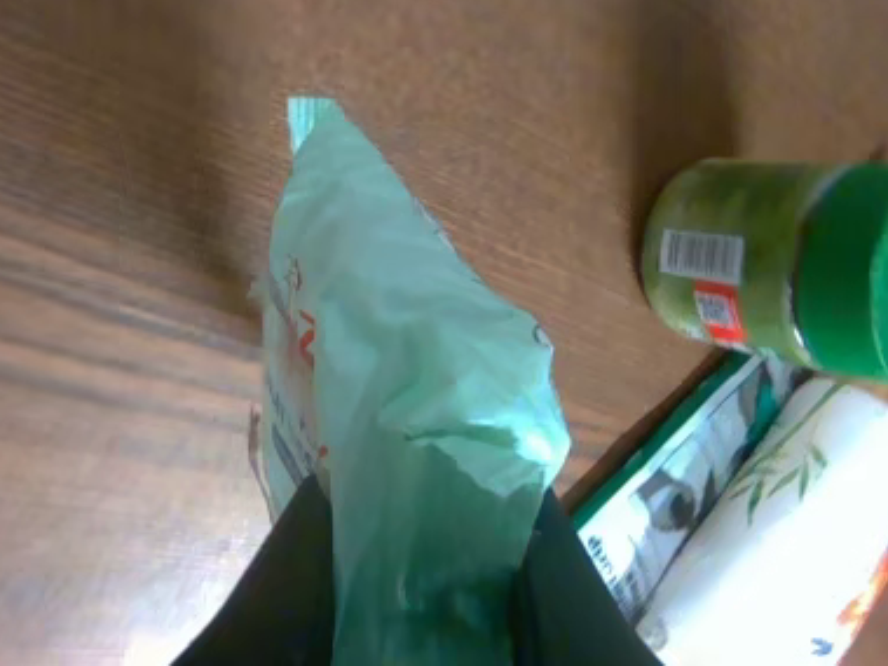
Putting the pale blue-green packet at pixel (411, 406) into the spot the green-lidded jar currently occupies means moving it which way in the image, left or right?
right
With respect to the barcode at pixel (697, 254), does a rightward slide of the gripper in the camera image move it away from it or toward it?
toward it
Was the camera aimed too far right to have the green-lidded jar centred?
no
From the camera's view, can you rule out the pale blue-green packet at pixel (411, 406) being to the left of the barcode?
no
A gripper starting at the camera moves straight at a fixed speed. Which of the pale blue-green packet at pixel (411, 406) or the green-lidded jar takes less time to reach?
the pale blue-green packet
